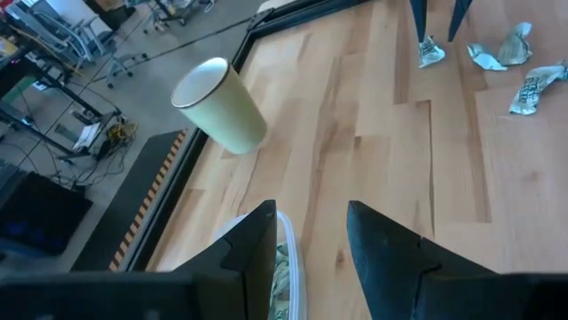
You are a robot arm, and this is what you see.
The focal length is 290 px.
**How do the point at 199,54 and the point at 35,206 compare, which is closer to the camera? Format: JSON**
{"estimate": "point at 35,206"}

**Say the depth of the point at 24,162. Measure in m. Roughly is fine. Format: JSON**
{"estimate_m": 3.1}

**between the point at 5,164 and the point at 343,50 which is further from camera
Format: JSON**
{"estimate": "point at 5,164"}

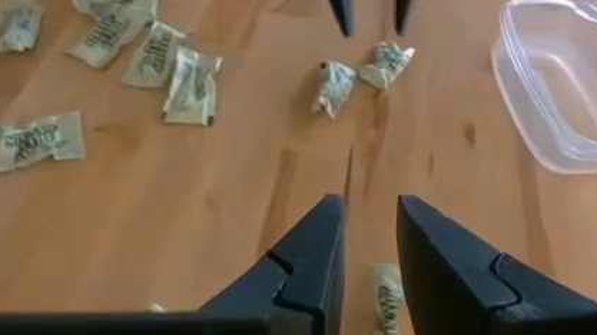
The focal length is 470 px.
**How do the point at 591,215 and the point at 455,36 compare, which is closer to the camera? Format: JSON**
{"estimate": "point at 591,215"}

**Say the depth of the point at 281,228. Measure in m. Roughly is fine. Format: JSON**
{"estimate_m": 0.3}

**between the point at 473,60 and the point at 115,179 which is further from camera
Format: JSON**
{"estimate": "point at 473,60"}

